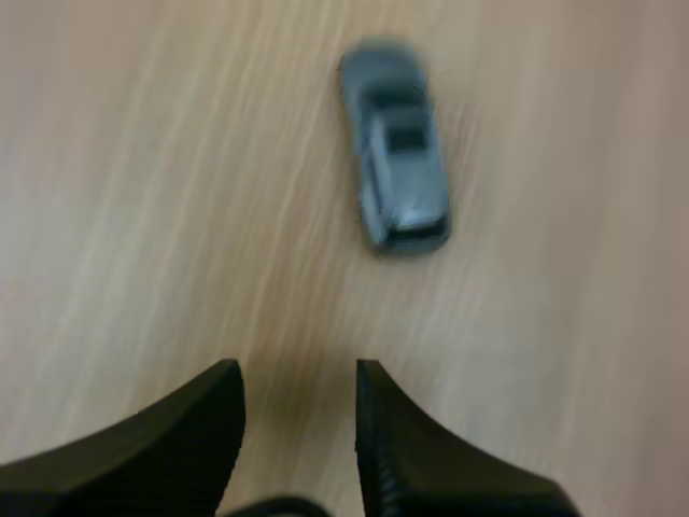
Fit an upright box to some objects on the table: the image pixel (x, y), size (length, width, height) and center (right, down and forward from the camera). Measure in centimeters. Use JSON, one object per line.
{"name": "gray toy car", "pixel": [404, 186], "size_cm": [7.5, 2.6, 1.8], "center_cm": [1.4, -3.9, 13.4]}

